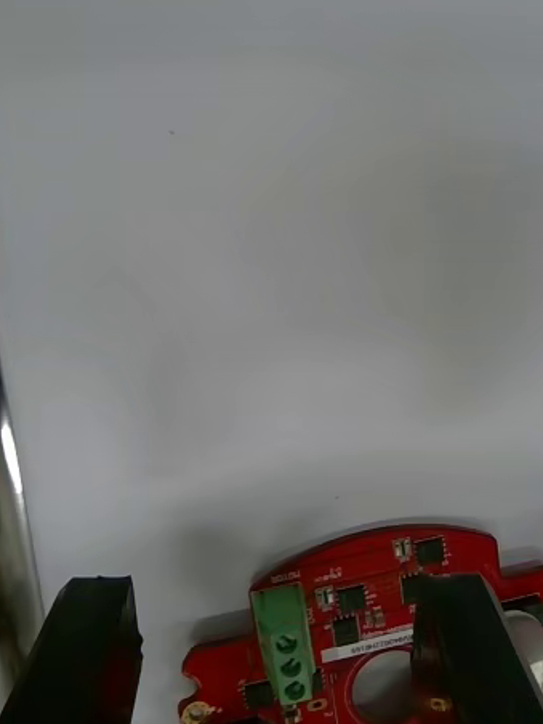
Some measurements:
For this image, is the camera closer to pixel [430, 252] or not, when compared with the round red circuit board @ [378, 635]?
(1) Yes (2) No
1
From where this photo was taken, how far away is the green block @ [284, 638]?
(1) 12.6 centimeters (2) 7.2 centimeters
1
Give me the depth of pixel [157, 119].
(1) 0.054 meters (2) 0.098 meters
2
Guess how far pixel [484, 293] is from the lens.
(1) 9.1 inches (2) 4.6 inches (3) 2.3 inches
2
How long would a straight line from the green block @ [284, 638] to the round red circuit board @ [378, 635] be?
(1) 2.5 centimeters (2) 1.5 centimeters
1
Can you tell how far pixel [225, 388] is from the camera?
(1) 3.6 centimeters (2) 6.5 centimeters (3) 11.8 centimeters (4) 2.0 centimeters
3
